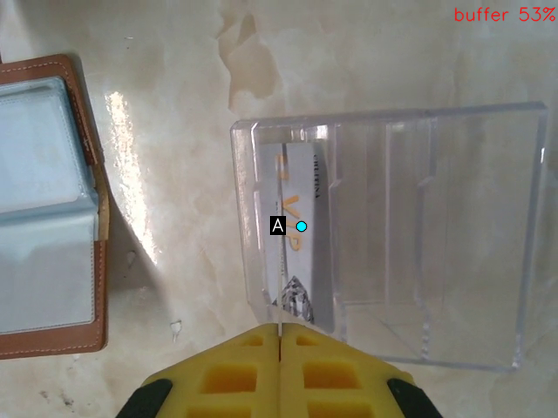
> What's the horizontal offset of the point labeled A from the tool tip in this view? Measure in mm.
For the point labeled A: 10 mm right.
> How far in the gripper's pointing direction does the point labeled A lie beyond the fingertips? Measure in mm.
Roughly 69 mm.
